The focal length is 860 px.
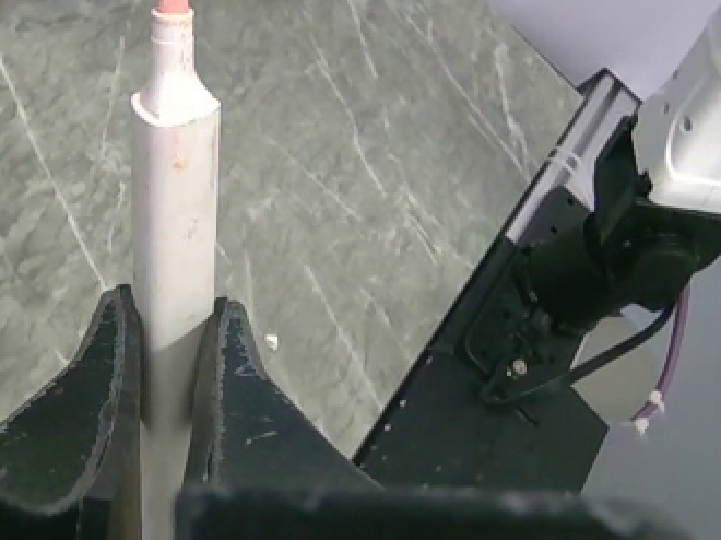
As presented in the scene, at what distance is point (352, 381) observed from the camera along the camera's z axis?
1.611ft

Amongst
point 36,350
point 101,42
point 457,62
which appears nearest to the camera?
point 36,350

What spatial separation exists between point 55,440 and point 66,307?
0.345 metres

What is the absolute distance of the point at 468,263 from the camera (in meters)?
0.592

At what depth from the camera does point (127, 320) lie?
124mm

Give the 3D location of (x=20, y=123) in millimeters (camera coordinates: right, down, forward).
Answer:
(-183, -79, 437)

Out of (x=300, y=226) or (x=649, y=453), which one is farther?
(x=649, y=453)

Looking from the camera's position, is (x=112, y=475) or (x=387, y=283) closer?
(x=112, y=475)

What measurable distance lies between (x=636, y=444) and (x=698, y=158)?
0.221 meters

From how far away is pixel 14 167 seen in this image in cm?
42.3

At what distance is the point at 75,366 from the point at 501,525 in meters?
0.080

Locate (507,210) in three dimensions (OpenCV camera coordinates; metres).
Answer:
(0.104, -0.043, 0.640)

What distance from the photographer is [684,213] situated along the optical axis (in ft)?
1.586

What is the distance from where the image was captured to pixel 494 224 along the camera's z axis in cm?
62.5

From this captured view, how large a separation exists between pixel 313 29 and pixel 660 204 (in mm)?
268

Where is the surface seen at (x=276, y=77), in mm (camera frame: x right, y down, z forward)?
(-57, -129, 566)

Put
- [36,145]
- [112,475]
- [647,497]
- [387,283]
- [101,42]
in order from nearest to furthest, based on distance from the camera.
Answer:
[112,475]
[36,145]
[101,42]
[387,283]
[647,497]

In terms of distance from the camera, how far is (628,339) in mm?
586

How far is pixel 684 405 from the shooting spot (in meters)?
0.649

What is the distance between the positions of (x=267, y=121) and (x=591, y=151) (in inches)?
12.41

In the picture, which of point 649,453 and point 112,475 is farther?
point 649,453

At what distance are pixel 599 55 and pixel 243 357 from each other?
764mm

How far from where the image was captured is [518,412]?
549mm
